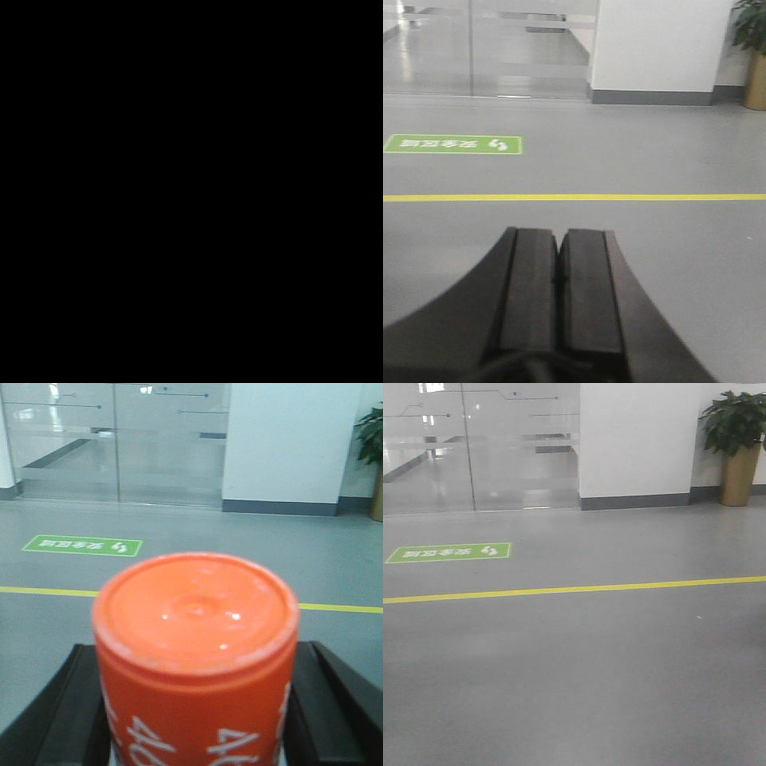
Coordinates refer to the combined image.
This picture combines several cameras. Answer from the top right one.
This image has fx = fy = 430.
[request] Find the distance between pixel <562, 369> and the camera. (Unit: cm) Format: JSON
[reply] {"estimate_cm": 8.0}
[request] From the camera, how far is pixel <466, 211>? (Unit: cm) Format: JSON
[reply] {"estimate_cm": 183.0}
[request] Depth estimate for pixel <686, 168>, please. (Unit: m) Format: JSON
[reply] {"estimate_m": 2.405}
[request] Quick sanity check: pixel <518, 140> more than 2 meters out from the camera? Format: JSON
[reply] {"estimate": true}
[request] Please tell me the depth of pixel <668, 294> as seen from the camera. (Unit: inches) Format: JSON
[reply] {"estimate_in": 59.7}
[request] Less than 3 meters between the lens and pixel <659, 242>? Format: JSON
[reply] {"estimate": true}
